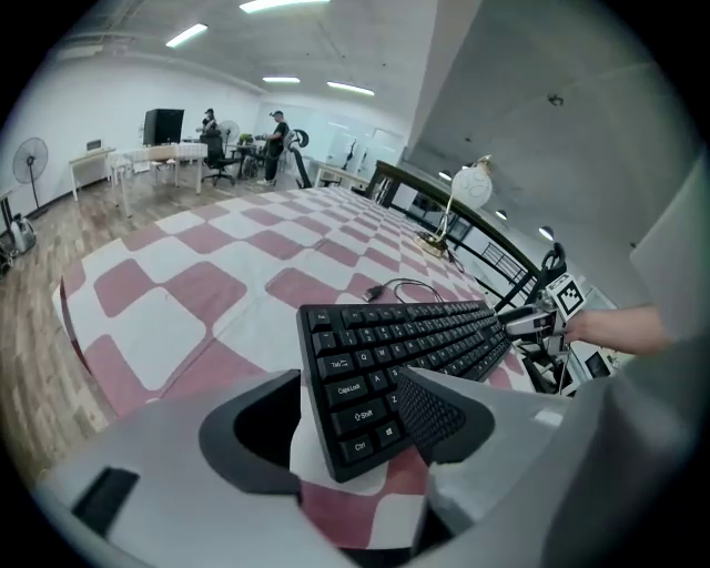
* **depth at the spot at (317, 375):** 10 cm
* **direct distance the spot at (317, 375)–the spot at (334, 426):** 3 cm
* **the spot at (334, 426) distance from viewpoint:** 8 cm
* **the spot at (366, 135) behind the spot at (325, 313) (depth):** 383 cm
